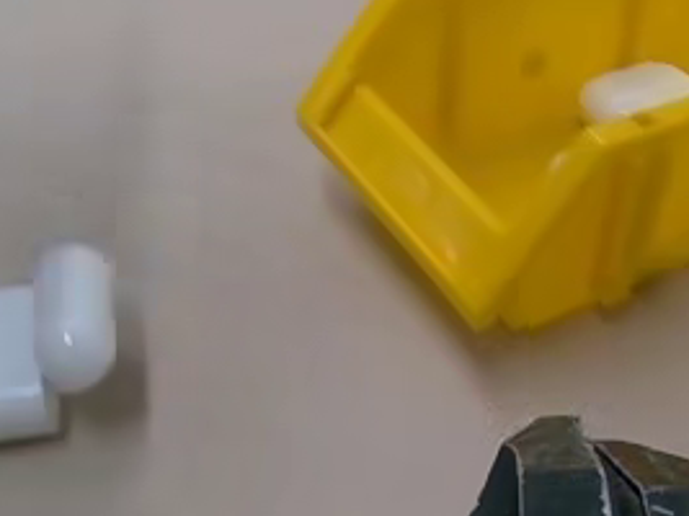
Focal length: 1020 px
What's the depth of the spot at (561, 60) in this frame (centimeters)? 39.7
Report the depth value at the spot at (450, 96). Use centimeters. 38.0
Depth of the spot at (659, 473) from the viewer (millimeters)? 73
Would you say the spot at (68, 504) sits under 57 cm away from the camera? yes
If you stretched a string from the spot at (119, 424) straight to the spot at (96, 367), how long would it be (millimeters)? 20
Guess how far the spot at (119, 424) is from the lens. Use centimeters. 29.5
